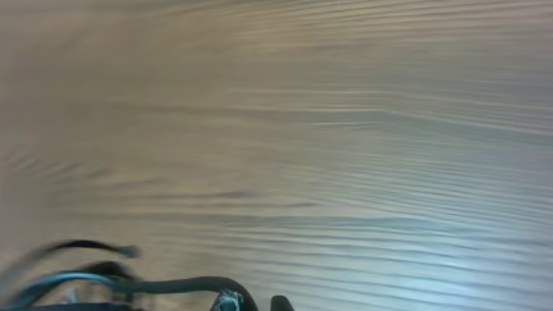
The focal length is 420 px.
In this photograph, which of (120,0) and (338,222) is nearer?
(338,222)

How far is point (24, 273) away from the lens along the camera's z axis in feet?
1.504

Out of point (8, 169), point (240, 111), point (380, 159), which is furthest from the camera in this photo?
point (8, 169)

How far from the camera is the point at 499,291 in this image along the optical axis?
31.6 cm

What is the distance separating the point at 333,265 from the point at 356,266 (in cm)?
2.0

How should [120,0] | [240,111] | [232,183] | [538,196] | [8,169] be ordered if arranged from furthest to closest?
[120,0]
[8,169]
[240,111]
[232,183]
[538,196]

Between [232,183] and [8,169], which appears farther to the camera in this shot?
[8,169]

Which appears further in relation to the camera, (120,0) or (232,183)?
(120,0)

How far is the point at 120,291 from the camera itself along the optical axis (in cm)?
41.2

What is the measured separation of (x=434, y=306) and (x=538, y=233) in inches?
3.87

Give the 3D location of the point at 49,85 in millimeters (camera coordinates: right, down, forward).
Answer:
(-325, -101, 584)

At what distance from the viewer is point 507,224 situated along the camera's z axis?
1.095ft

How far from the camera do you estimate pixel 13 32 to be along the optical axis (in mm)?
669

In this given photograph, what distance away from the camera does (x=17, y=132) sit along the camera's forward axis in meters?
0.563

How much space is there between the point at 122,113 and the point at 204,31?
0.147 meters

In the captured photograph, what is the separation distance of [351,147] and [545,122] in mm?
165

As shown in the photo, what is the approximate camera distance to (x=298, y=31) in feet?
1.587

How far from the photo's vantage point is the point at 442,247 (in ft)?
1.119

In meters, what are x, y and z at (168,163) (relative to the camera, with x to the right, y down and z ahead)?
(-0.121, 0.009, 0.461)

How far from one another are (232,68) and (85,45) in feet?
0.838

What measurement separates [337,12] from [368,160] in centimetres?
19.0

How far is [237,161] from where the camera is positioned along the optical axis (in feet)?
1.426

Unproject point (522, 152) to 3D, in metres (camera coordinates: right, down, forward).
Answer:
(0.207, -0.002, 0.353)
